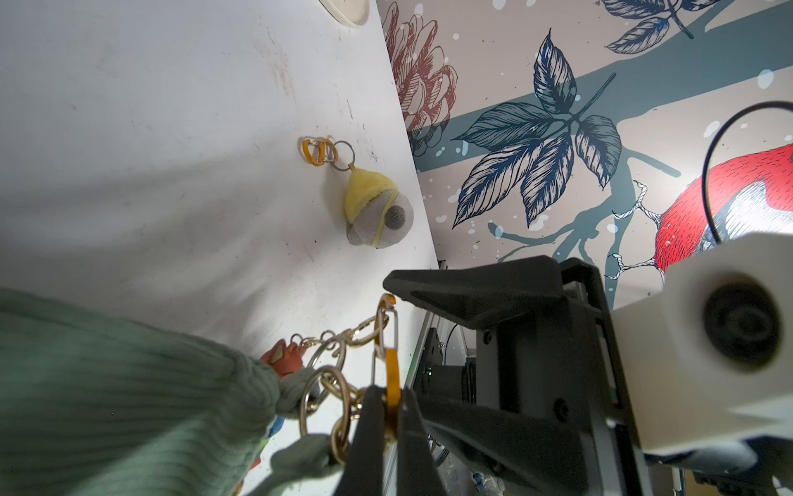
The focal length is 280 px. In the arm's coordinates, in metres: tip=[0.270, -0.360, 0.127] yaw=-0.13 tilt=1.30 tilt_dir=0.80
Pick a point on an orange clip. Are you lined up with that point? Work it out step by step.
Orange clip: at (391, 370)
Spot straight below the gripper: (185, 392)
Error right in the image ≈ 0.005 m
Error up in the image ≈ 0.009 m
Image right, in the arm's axes = (cos(yaw), sin(yaw)) = (cos(-0.13), sin(-0.13)) = (0.992, -0.130)
Image up, in the arm's axes = (-sin(yaw), cos(yaw)) = (0.130, 0.992)
Move = error right * image right + error up * image up = 0.005 * (0.992, -0.130) + 0.009 * (0.130, 0.992) = (0.006, 0.008) m
New position = tip + move = (0.270, -0.360) + (0.006, 0.008) = (0.276, -0.352) m
Length of the move = sqrt(0.006^2 + 0.008^2) = 0.010 m
Lined up (within 0.02 m)? 0.010 < 0.02, so yes
